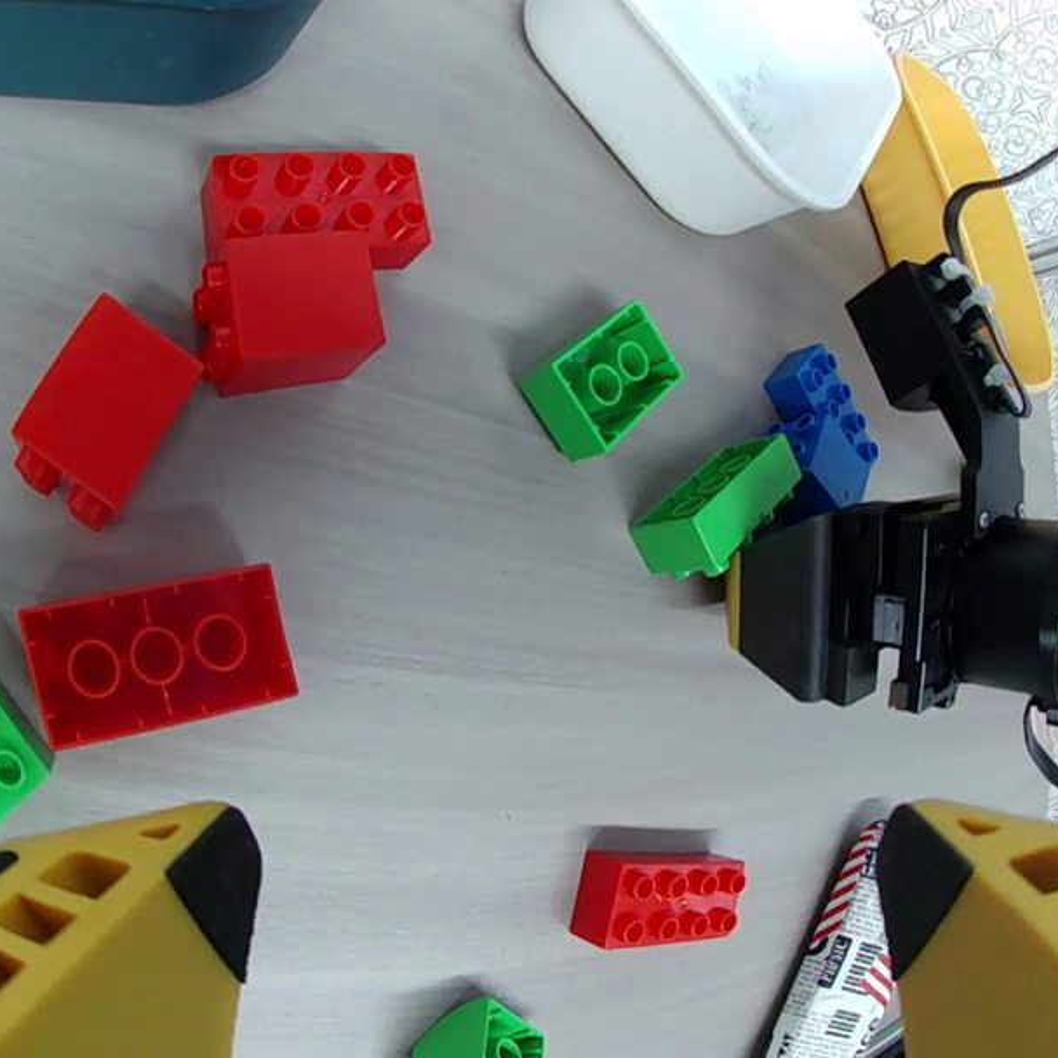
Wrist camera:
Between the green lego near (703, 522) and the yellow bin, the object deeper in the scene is the yellow bin.
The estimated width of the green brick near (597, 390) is 3.3 centimetres.
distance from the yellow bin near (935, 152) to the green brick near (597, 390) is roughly 29.7 centimetres
